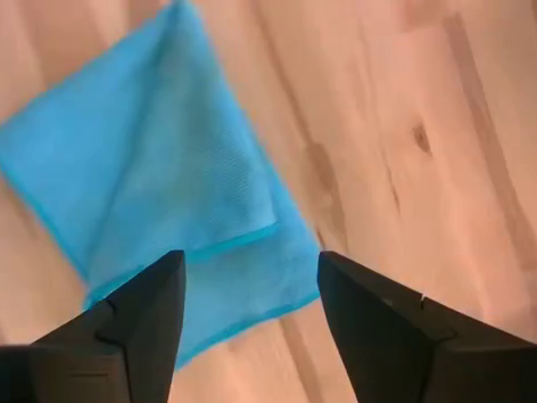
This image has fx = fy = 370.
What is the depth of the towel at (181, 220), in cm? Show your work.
True size ≈ 19.5 cm
Opposite edges: (82, 68), (249, 324)
Size in the image = √((249 − 82)² + (324 − 68)²) = 306 px
Distance from the camera = focal length × true size / size in the image = 370 × 19.5 / 306 = 23.6 cm
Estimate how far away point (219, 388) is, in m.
0.249
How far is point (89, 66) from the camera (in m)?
0.229
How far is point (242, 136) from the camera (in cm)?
22.6
